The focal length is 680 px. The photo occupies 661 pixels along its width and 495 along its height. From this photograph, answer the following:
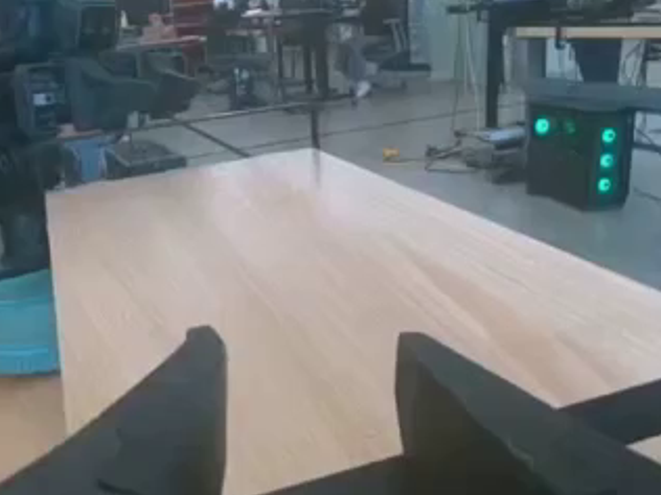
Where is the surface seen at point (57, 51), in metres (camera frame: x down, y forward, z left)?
(-0.177, 0.592, 0.246)

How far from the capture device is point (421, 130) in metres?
4.43

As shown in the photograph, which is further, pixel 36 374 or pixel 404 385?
pixel 36 374

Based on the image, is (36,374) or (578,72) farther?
(578,72)

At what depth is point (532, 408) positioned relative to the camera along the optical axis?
83mm

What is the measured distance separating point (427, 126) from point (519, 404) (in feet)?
14.78

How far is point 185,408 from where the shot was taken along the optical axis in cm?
7.6

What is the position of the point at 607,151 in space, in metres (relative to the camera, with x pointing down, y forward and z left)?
(-0.445, 3.366, -1.272)

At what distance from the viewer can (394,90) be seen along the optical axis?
14.918 feet

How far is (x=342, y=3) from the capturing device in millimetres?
4319

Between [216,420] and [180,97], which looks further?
[180,97]

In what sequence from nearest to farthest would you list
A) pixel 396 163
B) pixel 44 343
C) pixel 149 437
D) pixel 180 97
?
pixel 149 437
pixel 44 343
pixel 180 97
pixel 396 163

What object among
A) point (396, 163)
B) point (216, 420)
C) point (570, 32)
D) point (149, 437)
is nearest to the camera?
point (149, 437)

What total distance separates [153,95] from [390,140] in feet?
12.42

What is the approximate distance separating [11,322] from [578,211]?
321.1 cm

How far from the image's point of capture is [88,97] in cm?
55.4

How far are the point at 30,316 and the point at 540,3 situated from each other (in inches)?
136.11

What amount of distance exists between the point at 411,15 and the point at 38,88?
4.15m

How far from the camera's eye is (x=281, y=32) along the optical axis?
4.25 metres

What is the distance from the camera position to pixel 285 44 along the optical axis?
4.27 metres

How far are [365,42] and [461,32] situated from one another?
0.59m

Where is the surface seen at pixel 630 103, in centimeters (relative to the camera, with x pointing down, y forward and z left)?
(-65.3, 329.9, -134.5)

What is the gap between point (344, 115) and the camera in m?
4.56
